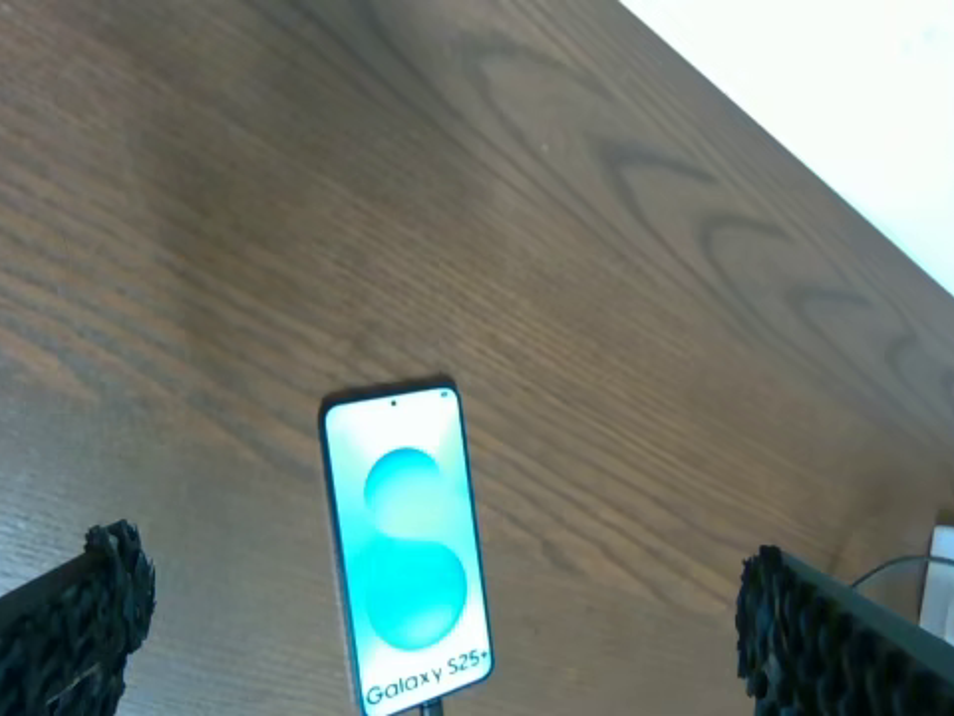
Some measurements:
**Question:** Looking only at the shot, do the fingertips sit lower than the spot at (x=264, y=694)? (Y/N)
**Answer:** N.

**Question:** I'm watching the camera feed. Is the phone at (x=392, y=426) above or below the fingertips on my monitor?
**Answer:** The phone at (x=392, y=426) appears above the fingertips in the frame.

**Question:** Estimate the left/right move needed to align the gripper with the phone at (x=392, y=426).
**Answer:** 2.6 cm to the left, more or less.

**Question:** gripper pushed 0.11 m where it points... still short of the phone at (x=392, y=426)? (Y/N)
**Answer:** Y.

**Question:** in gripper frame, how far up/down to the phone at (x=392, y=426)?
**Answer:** Move the gripper 10.0 cm down.

